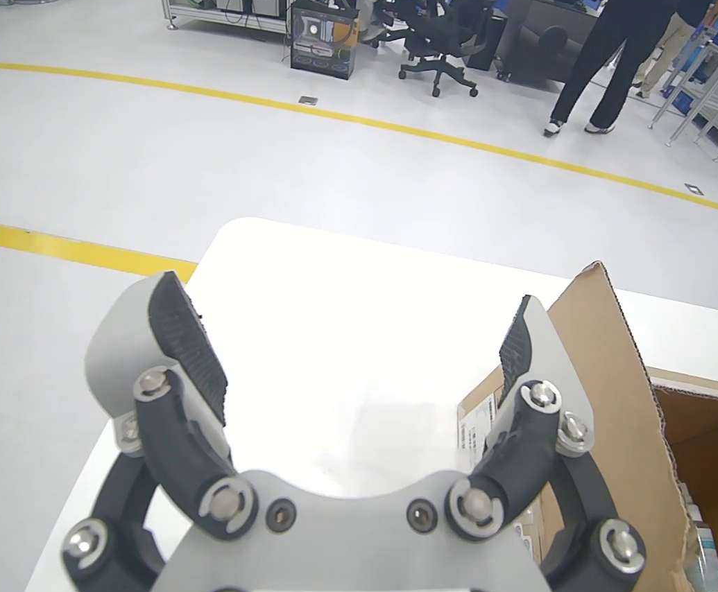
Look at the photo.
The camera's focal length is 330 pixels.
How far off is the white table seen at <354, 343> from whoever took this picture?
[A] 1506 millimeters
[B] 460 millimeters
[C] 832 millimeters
B
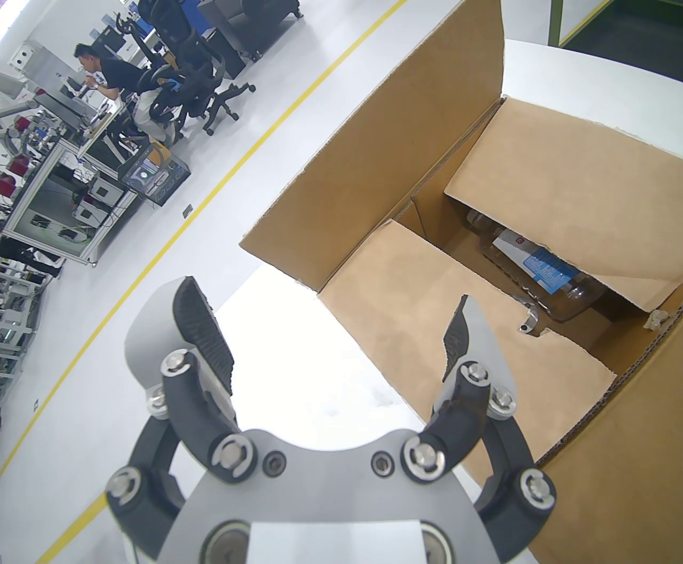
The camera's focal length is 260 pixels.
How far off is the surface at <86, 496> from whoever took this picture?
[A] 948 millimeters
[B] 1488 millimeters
B
